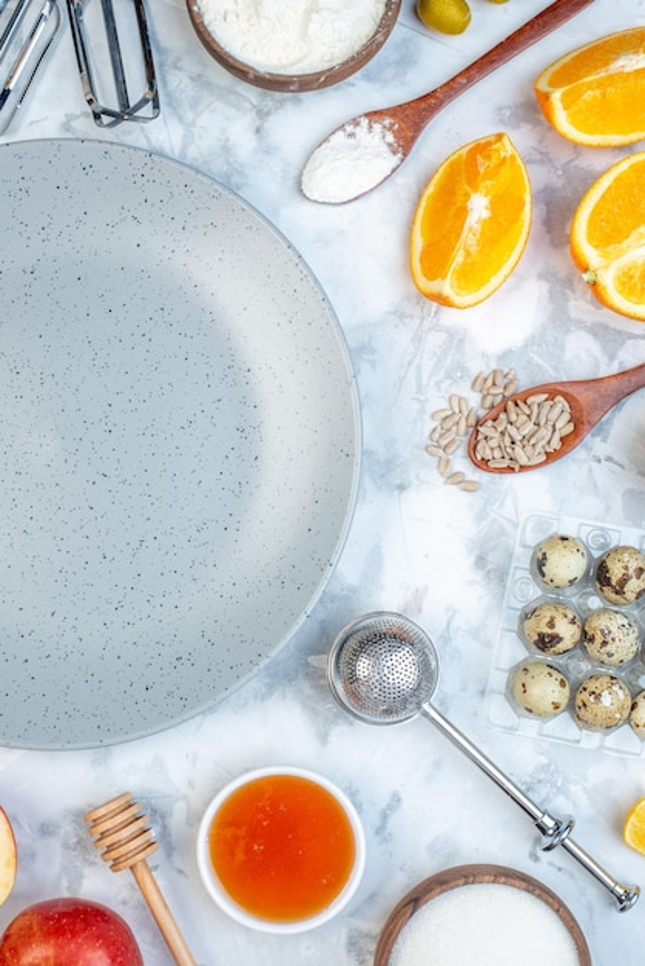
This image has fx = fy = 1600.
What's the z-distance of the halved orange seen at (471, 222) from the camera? ~0.749 m
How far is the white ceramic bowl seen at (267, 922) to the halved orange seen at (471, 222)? ~0.341 m
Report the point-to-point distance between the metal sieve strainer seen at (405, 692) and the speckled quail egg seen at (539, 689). ~0.063 m
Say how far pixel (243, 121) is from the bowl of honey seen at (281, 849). ~0.352 m
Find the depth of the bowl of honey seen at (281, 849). ~0.761 m
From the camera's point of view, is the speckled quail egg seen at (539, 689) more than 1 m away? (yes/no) no
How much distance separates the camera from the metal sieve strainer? ~0.754 m
